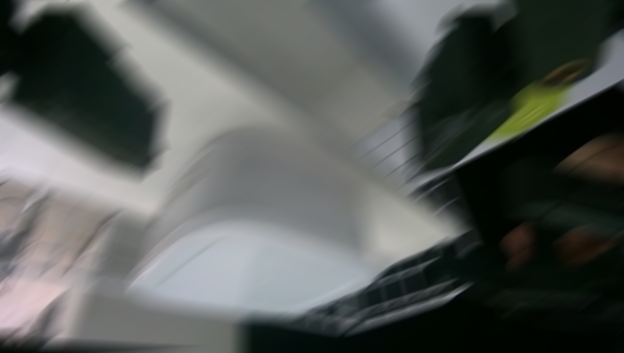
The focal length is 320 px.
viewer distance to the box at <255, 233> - 14.2 cm
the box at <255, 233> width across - 12.7 cm
